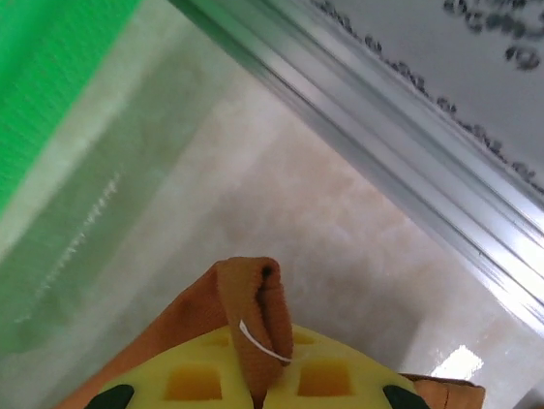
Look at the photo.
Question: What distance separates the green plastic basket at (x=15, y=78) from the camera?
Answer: 0.146 meters

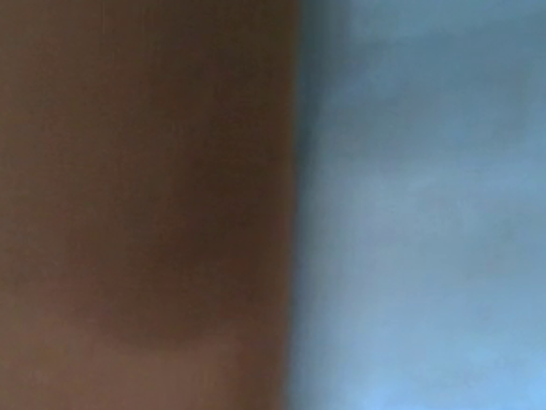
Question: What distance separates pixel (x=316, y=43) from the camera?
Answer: 0.134 meters

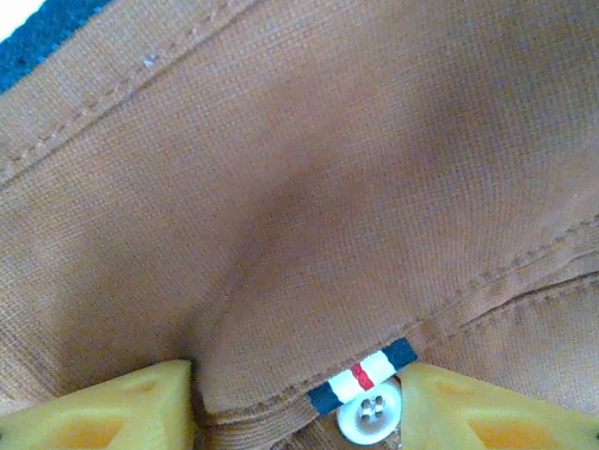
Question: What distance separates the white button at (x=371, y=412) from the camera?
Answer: 0.087 meters

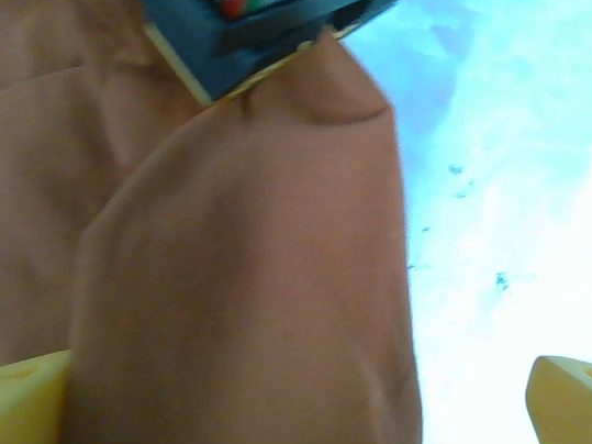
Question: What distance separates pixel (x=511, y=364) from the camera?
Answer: 0.185 meters

